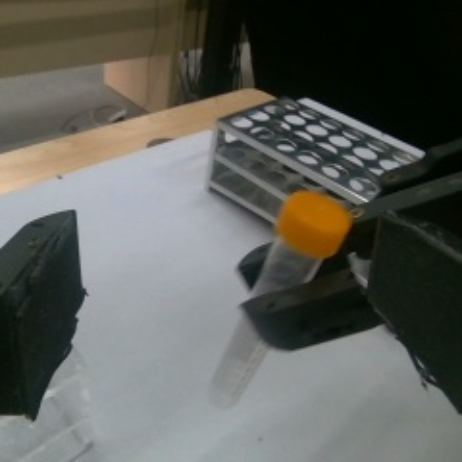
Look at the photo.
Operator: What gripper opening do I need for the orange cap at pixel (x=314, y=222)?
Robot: 2.0 cm.
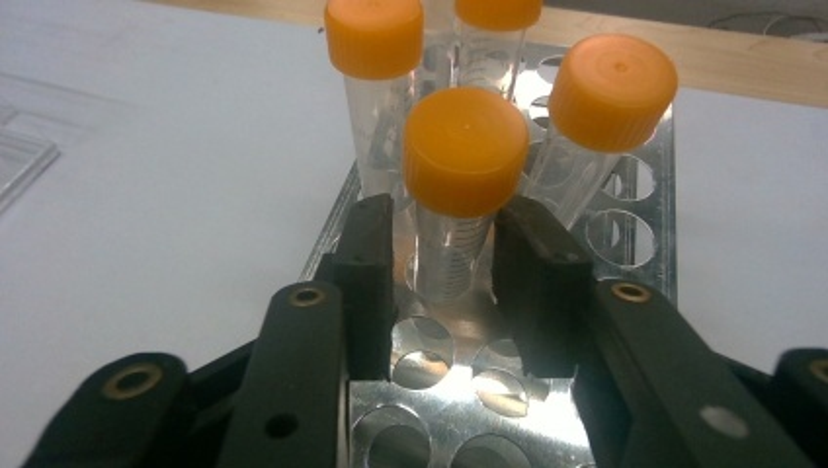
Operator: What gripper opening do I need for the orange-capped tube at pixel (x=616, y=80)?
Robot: 1.8 cm.
